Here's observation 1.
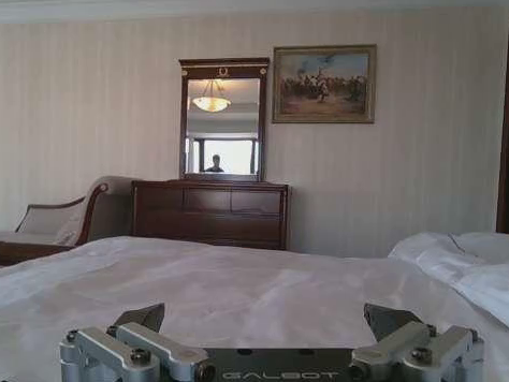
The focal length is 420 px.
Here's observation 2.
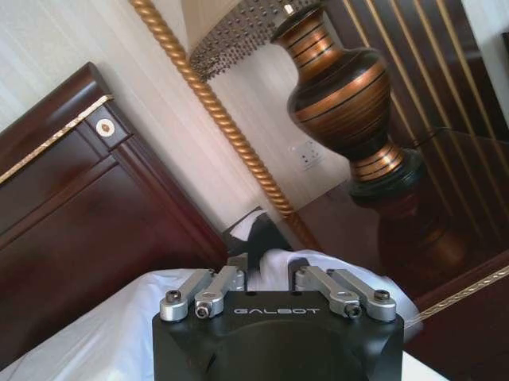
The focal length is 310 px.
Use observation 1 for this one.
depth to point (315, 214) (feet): 11
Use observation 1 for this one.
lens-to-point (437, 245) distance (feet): 4
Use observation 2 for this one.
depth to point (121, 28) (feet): 3
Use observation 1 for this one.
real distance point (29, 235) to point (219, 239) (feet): 5
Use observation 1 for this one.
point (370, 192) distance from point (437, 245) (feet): 7
